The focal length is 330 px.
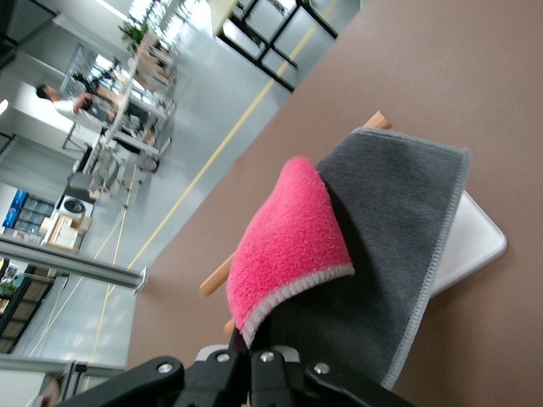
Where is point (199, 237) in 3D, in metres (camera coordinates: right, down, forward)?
(-0.163, 0.067, 0.722)

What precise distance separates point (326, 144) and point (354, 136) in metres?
0.278

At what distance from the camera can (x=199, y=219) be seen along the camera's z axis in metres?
0.762

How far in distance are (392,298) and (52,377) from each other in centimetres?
128.0

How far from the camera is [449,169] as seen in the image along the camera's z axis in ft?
0.601

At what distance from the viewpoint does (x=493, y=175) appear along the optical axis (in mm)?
282

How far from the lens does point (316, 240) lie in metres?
0.157

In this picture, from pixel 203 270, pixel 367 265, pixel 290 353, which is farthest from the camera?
pixel 203 270

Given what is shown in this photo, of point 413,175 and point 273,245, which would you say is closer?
point 273,245

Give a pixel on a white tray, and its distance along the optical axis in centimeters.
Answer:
(472,241), 27.3 centimeters

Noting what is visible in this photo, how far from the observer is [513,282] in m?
0.242

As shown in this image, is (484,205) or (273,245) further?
(484,205)

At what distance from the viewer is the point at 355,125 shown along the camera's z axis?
44.9 cm

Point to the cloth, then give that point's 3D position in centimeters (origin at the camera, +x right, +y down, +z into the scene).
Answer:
[331, 255], at (2.7, 2.3, 15.5)

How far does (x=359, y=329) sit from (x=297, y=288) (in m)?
0.052

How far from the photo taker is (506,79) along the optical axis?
305 millimetres

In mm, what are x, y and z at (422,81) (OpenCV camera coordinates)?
(176, -148, 385)

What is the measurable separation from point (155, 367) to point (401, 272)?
0.416 feet

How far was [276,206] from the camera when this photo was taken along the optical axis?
177mm
